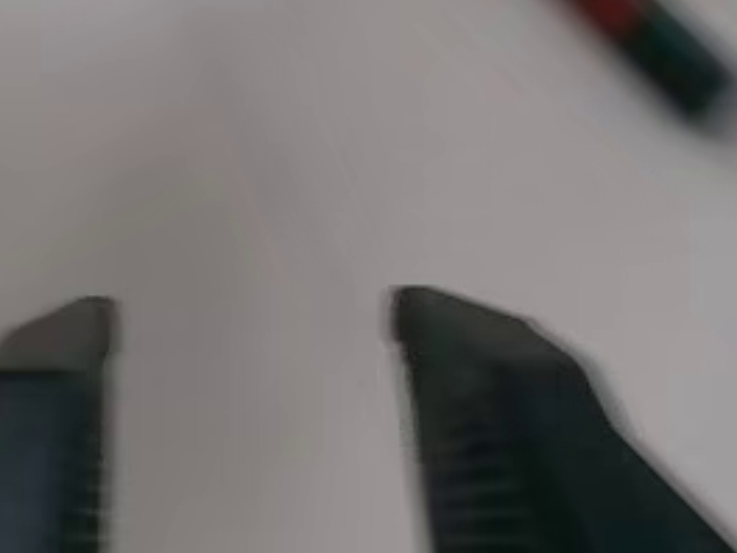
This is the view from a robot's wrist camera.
Operator: depth from camera for the surface at (x=540, y=370)
Robot: It's roughly 0.081 meters from the lens.
Operator: Work out how far the surface at (x=660, y=143) is from the camera's viewpoint.
Robot: 0.501 meters.
Operator: Looking at this photo, what's the depth of the surface at (x=46, y=465)?
Robot: Depth: 0.066 meters.
Operator: What depth would a depth sensor at the camera report for the surface at (x=551, y=375)?
Robot: 0.080 meters from the camera.
Operator: Tell me the distance from the camera to the surface at (x=604, y=18).
Robot: Looks like 0.525 meters.
Operator: Guess how far the surface at (x=576, y=551) is from the lens.
Robot: Around 0.067 meters.
